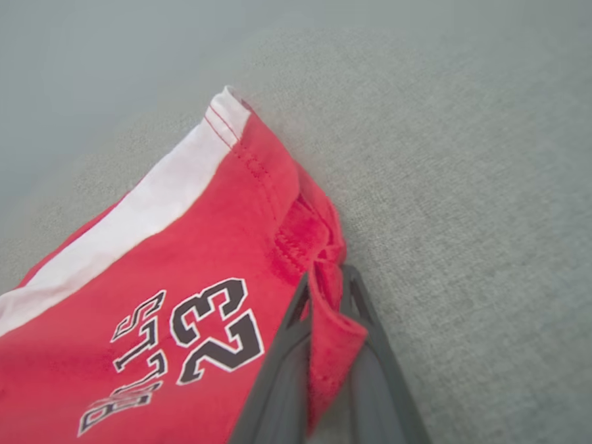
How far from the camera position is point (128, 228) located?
0.528 feet

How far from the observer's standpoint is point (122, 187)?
8.75 inches

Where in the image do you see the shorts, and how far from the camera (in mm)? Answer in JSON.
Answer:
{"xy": [101, 327], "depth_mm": 133}

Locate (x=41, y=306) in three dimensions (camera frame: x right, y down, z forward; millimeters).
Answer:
(-122, 41, 162)

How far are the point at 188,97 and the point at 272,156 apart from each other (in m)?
0.168

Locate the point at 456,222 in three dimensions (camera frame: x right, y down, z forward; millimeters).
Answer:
(52, 0, 102)

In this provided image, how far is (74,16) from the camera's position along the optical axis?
0.495m

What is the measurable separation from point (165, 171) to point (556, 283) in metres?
0.158

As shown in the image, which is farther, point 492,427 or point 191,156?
point 191,156

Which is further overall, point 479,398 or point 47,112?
point 47,112

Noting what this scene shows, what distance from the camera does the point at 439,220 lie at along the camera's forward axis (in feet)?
0.344

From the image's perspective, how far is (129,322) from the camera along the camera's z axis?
128mm

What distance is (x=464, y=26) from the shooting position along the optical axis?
15.3cm

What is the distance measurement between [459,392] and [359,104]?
126mm

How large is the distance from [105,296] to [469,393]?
0.143 meters

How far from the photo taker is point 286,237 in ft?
0.372

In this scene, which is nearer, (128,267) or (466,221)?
(466,221)

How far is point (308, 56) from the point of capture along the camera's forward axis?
0.207 metres
